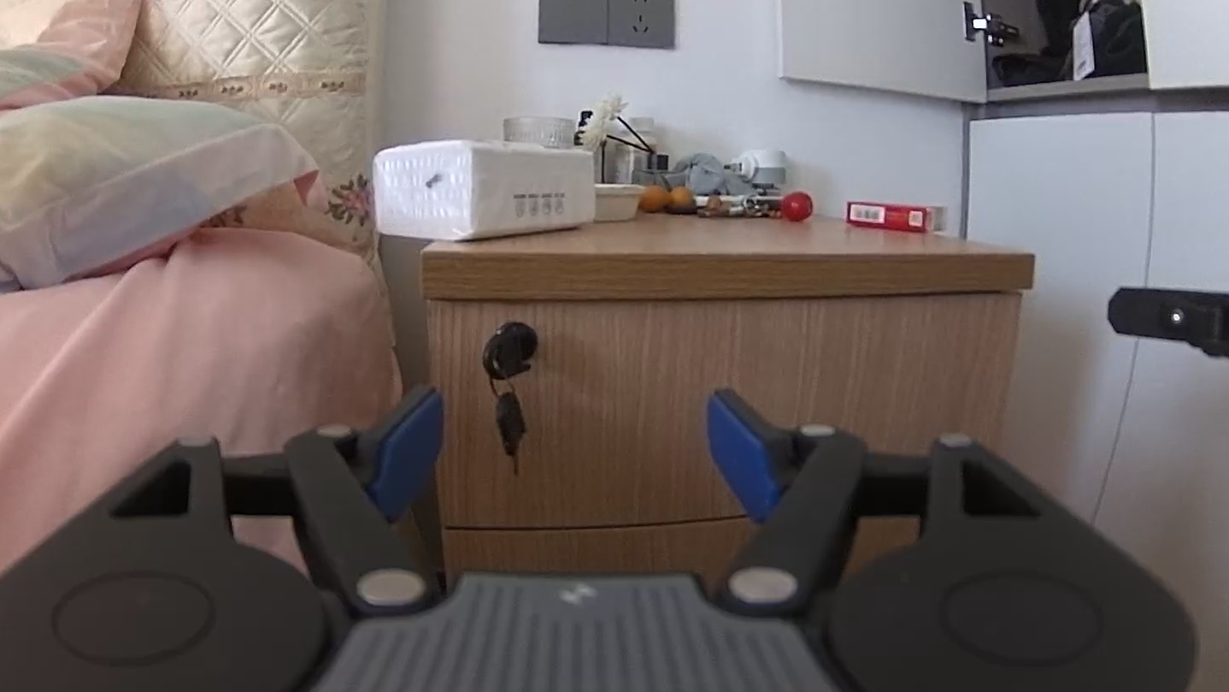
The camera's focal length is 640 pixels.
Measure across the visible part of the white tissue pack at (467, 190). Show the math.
Real span ≈ 15.4 cm
Endpoints: (373, 190), (594, 190)
Span in pixels = 594 - 373 = 221 px
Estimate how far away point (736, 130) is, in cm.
77.9
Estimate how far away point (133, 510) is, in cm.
6.7
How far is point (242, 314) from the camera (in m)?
0.322
